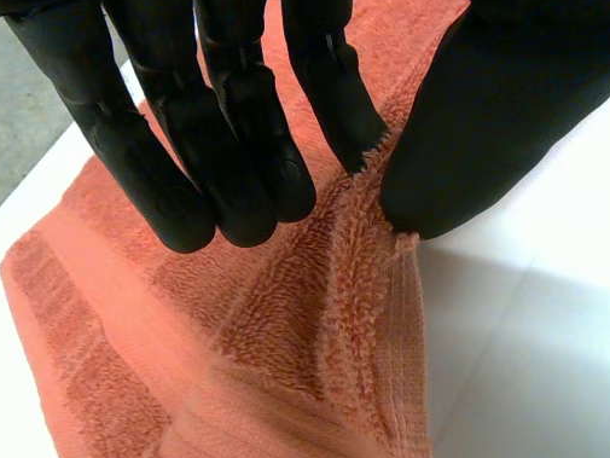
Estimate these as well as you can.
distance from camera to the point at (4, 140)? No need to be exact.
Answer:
about 51 centimeters
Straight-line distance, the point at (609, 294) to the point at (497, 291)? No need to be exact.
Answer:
about 3 centimeters
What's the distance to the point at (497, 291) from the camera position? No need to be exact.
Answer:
about 14 centimeters
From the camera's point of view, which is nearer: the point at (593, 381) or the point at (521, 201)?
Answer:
the point at (593, 381)
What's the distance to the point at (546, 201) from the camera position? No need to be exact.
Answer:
about 15 centimeters
